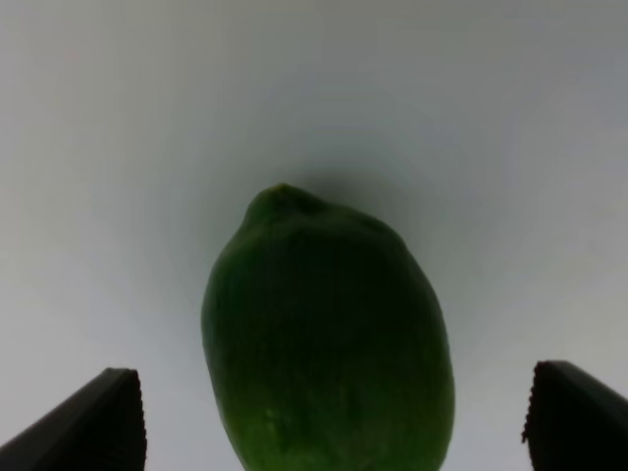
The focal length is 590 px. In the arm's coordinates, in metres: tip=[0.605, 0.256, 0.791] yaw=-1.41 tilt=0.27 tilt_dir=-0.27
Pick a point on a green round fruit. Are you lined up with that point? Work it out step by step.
Green round fruit: at (329, 335)
Going straight down, the gripper lands at: (335, 383)
Error right in the image: about -0.003 m
Error up in the image: about 0.015 m
Image right, in the arm's axes = (cos(yaw), sin(yaw)) = (cos(-1.41), sin(-1.41)) = (0.160, -0.987)
Image up, in the arm's axes = (-sin(yaw), cos(yaw)) = (0.987, 0.160)
Move = error right * image right + error up * image up = -0.003 * (0.160, -0.987) + 0.015 * (0.987, 0.160) = (0.014, 0.005) m
New position = tip + move = (0.605, 0.256) + (0.014, 0.005) = (0.619, 0.261) m
Length of the move = sqrt(0.014^2 + 0.005^2) = 0.015 m
Lined up (within 0.02 m)? 0.015 < 0.02, so yes
